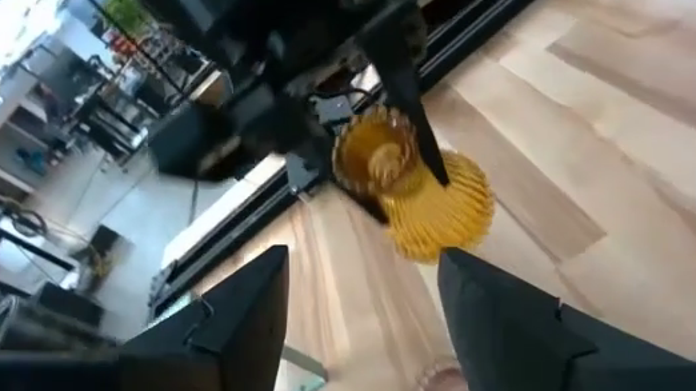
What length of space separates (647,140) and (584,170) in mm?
45

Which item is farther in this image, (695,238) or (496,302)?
(695,238)

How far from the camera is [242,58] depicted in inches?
8.12

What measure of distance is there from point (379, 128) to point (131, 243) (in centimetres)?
398.9

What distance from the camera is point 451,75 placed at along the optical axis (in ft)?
1.827

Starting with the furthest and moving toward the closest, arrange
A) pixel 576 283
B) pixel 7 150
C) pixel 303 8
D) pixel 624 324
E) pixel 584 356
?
1. pixel 7 150
2. pixel 576 283
3. pixel 624 324
4. pixel 303 8
5. pixel 584 356

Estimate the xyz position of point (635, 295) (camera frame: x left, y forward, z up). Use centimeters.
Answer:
(-17.6, 26.9, -6.1)

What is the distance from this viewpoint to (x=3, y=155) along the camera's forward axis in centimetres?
385.0

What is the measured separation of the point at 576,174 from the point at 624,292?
4.26 inches

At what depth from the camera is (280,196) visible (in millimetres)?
637

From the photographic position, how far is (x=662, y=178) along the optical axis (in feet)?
0.985

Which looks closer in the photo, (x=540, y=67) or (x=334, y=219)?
(x=540, y=67)

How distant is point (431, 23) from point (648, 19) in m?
0.280

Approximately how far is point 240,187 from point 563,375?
2.443ft

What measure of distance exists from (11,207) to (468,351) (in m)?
4.833

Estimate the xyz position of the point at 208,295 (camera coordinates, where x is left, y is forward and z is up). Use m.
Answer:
(0.026, 0.078, -0.018)

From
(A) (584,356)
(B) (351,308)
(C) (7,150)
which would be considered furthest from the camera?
(C) (7,150)

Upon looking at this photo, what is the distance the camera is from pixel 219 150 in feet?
0.742

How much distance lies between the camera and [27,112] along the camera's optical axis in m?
3.841

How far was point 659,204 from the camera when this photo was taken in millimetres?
291

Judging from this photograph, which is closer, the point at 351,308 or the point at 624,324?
the point at 624,324

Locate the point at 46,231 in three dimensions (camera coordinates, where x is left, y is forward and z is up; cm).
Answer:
(280.1, 386.5, -33.4)

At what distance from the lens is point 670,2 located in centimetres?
38.9
